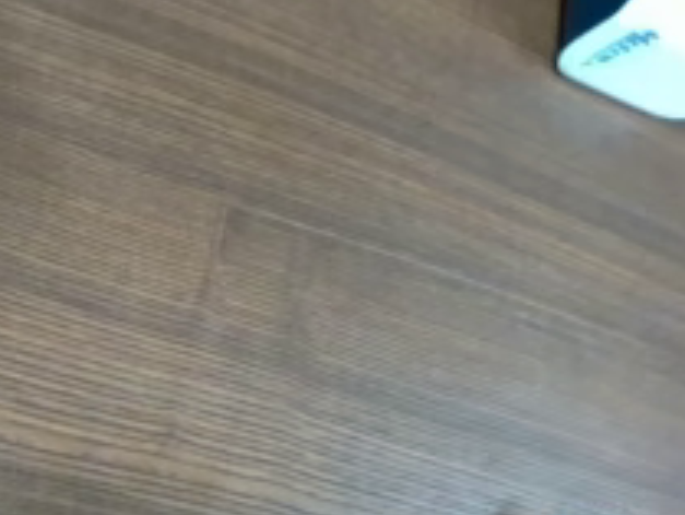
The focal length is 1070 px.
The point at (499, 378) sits 0.429 m from the camera.
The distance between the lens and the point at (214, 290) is 0.364 m.
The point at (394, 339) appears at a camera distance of 0.403 m.
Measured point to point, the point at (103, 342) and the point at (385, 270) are 0.116 m apart.
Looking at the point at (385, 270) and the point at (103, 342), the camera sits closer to the point at (103, 342).
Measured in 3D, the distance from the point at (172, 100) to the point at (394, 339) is 0.121 m.
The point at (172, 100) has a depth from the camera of 0.365 m.
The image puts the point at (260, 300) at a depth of 0.374 m.
